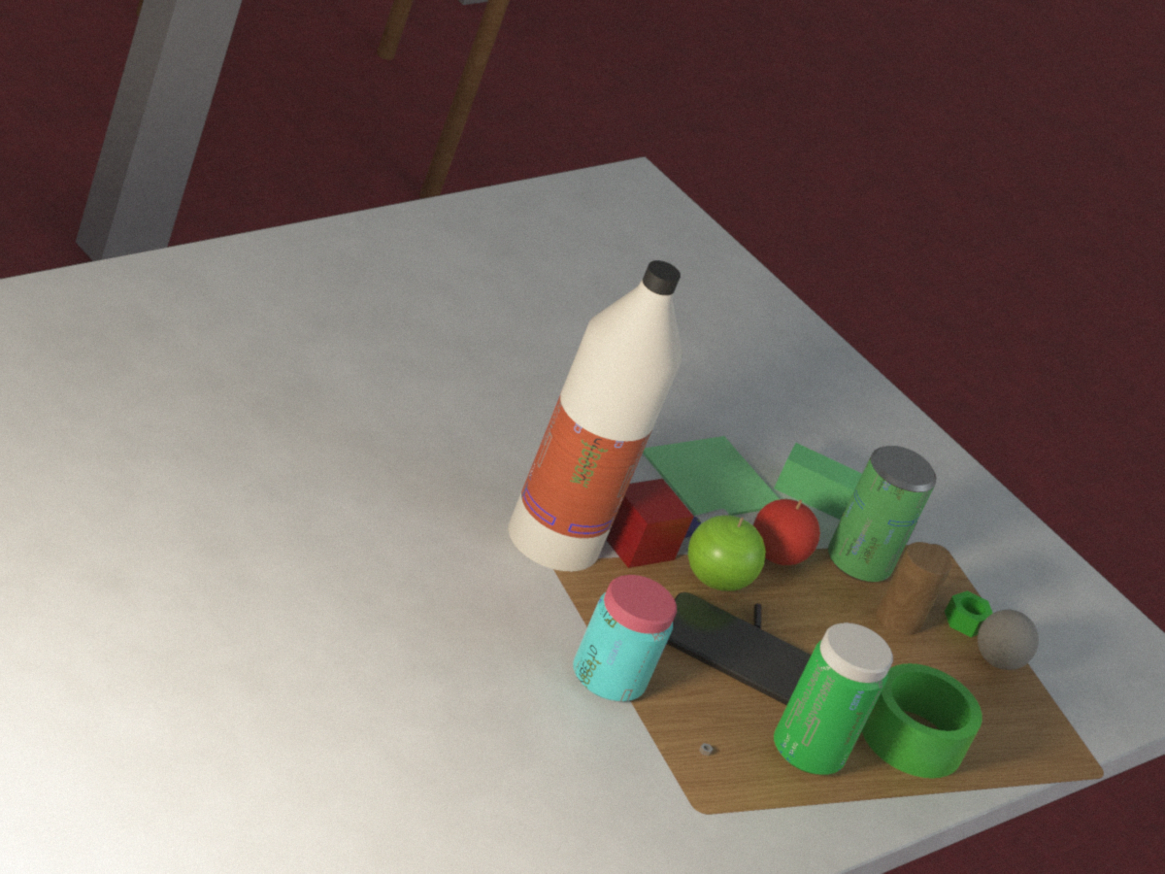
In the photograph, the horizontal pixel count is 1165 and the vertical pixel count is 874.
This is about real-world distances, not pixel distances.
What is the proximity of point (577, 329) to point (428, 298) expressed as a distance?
0.513 feet

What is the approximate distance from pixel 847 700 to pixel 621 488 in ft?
0.967

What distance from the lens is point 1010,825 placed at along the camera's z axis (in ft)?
13.292

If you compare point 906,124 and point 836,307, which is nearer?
point 836,307

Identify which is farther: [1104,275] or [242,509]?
[1104,275]

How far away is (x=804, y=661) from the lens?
2972mm

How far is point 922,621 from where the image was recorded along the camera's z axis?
306.7 cm

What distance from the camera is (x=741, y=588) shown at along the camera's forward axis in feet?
9.889

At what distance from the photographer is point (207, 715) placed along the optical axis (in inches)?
105.23

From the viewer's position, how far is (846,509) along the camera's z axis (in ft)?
10.182

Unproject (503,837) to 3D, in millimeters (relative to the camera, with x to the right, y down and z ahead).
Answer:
(-65, 327, 2672)

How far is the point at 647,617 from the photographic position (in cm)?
280.1

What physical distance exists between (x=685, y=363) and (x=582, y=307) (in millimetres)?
121

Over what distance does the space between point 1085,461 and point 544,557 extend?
1.961 m

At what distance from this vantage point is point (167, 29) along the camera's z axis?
414.0 centimetres

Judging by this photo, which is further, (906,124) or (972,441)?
(906,124)

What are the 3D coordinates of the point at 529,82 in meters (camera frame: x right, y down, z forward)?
(-0.083, -0.555, 5.120)
